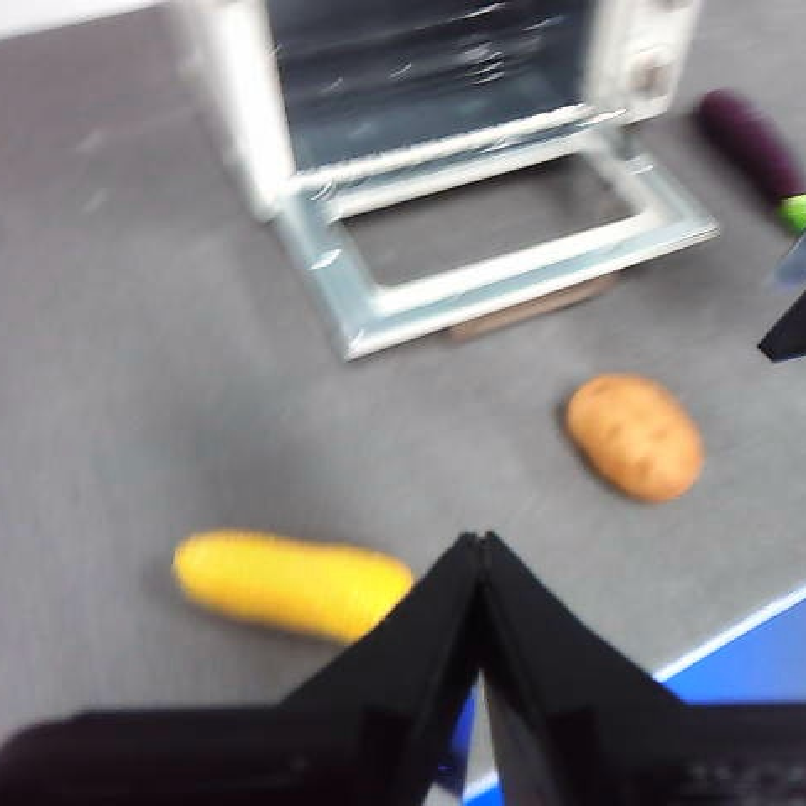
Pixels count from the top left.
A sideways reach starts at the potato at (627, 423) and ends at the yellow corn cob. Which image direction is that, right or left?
left
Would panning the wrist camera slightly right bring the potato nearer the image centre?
yes
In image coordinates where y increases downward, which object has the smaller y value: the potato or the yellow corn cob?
the potato
